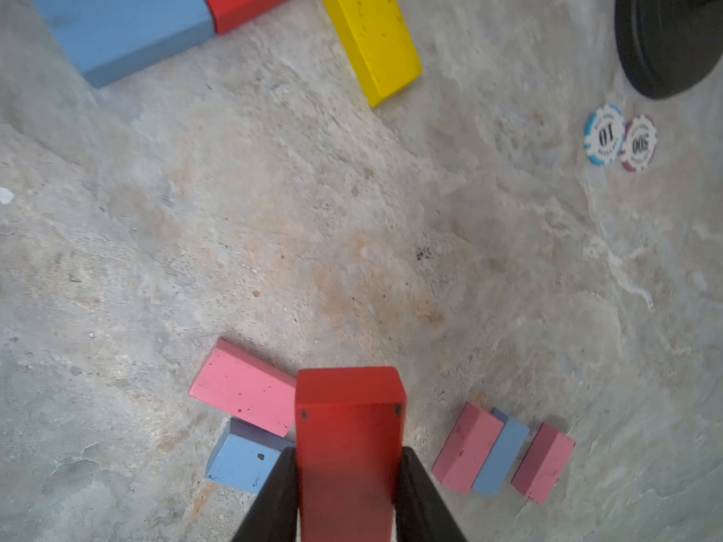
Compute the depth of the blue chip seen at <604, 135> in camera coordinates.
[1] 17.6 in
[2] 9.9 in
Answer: 2
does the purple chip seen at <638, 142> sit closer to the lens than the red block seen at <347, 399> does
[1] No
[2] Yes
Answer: 1
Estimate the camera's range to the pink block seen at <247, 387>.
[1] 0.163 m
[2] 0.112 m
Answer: 1
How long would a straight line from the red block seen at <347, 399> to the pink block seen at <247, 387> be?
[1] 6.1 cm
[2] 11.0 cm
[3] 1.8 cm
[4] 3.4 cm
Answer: 2
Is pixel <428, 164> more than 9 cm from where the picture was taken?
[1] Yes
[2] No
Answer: 1
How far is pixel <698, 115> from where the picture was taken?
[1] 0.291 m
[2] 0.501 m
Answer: 1
